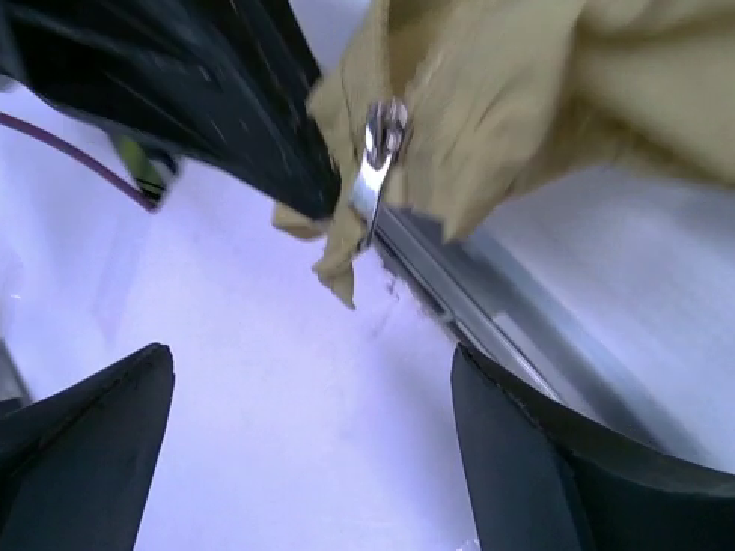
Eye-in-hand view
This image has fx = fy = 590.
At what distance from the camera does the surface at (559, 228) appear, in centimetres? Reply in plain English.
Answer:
The surface at (559, 228) is at a depth of 20.9 centimeters.
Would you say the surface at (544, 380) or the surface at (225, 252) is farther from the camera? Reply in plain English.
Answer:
Of the surface at (544, 380) and the surface at (225, 252), the camera is farther from the surface at (225, 252).
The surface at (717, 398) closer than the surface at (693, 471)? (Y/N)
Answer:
N
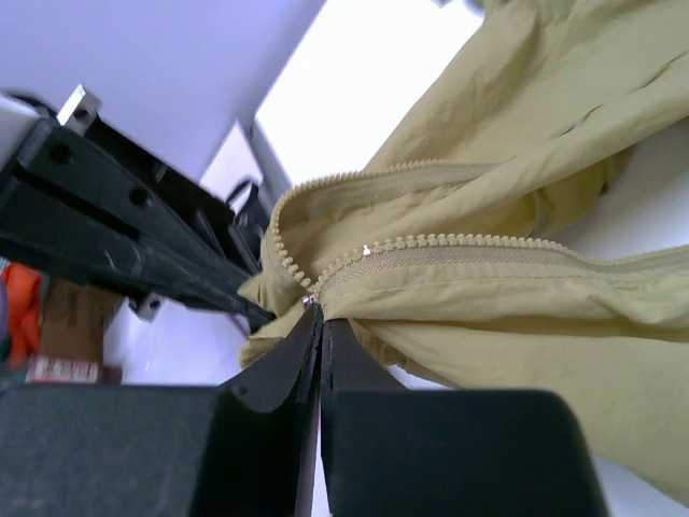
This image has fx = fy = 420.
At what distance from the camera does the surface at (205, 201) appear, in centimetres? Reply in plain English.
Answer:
The surface at (205, 201) is at a depth of 22.9 centimeters.
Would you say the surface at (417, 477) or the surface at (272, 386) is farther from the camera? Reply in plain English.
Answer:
Of the surface at (417, 477) and the surface at (272, 386), the camera is farther from the surface at (272, 386).
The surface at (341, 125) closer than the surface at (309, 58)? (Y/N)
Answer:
Y
